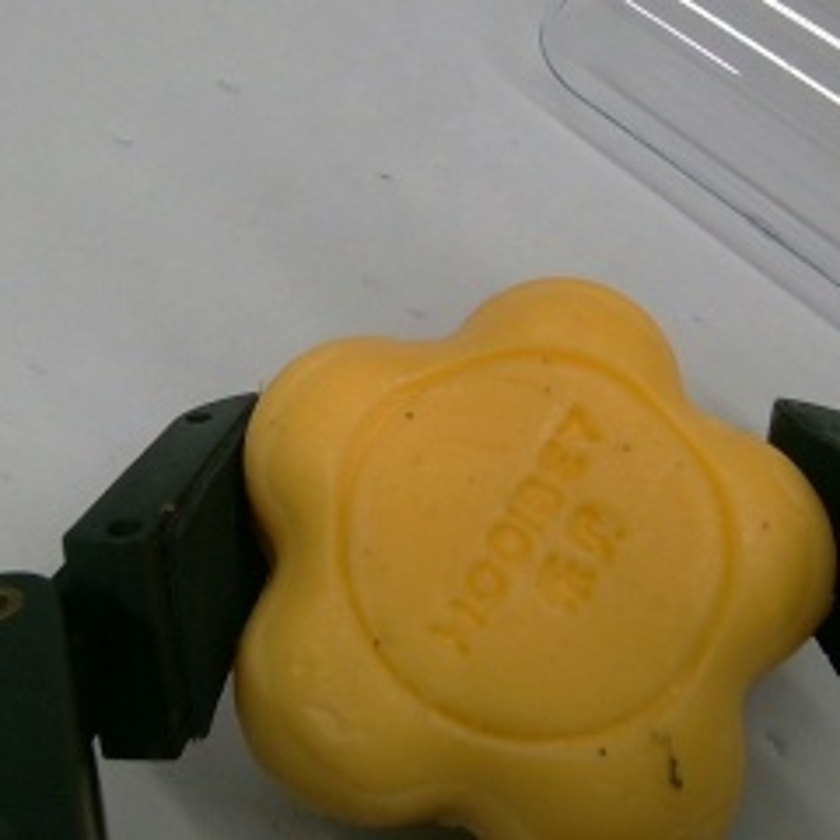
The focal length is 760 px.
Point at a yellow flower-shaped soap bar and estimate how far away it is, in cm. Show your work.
Location: (551, 547)
Edges: (274, 560), (831, 560)
Apparent span = 831 - 274 = 557 px
True span: about 5.1 cm
Depth = focal length * true span / apparent span = 760 * 5.1 / 557 = 7.0 cm
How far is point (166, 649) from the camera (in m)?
0.06
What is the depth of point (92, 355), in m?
0.12
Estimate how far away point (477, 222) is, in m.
0.13
